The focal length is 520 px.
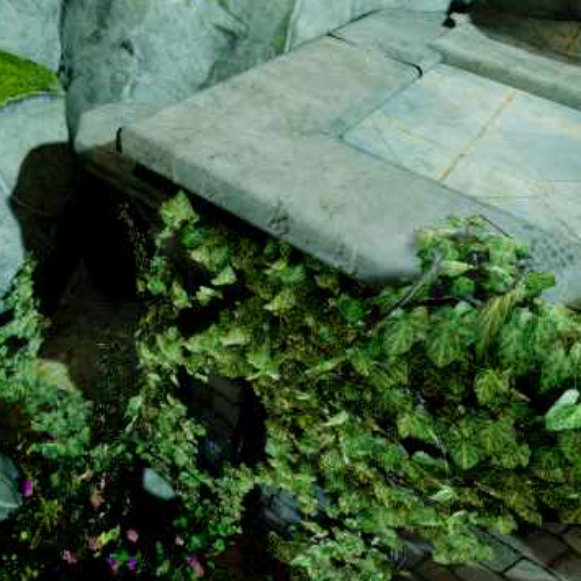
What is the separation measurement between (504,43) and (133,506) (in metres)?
5.08

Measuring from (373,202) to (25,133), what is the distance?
12.8 feet

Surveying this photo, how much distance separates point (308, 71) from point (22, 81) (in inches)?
115

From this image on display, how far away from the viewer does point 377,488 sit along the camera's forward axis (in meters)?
3.12

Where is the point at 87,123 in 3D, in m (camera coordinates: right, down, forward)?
(-1.49, -1.22, 3.63)

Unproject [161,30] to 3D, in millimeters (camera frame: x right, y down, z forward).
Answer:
(-1108, -2203, 4252)

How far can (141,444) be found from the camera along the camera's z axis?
5.19 metres

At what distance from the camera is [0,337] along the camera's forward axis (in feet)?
17.6

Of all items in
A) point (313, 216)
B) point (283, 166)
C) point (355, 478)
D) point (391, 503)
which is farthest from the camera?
point (355, 478)

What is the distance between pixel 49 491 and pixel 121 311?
2.71 m

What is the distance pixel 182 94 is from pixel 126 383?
3248mm

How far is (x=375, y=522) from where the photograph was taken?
12.9 ft

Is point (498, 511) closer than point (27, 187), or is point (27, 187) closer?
point (498, 511)

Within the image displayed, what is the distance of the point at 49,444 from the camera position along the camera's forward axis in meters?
5.03

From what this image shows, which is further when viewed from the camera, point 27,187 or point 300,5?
point 27,187

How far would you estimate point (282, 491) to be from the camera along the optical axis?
177 inches

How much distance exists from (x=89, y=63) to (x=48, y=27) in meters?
0.55

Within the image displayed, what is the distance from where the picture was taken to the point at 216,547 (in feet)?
16.0

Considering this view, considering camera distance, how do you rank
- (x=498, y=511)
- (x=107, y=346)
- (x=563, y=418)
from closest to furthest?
(x=563, y=418) → (x=498, y=511) → (x=107, y=346)

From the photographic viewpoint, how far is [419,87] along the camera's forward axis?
3805mm

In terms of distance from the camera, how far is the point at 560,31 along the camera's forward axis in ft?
15.6

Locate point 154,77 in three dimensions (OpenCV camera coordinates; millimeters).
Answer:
(-1254, -1942, 4593)

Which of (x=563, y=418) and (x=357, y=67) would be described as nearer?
(x=563, y=418)
